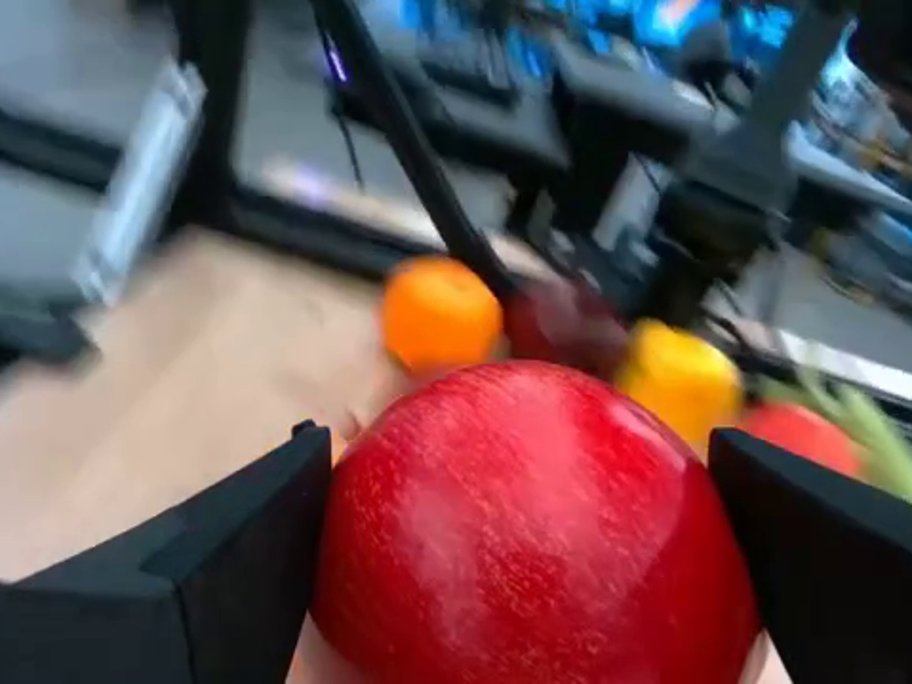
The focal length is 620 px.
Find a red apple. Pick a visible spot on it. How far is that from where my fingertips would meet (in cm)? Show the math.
Where the fingertips would meet: at (531, 449), depth ≈ 10.9 cm
Red apple: at (526, 502), depth ≈ 8.0 cm
Forward = object depth - fingertip depth = 8.0 - 10.9 = -2.9 cm
Right of the fingertips ≈ -0.3 cm
Down from the fingertips ≈ 0.2 cm
Distance = sqrt(forward^2 + right^2 + down^2) = sqrt((-2.9)^2 + (-0.3)^2 + 0.2^2) = 2.9 cm
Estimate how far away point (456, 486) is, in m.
0.082
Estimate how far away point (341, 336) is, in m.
0.395
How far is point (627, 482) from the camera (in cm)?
8.3
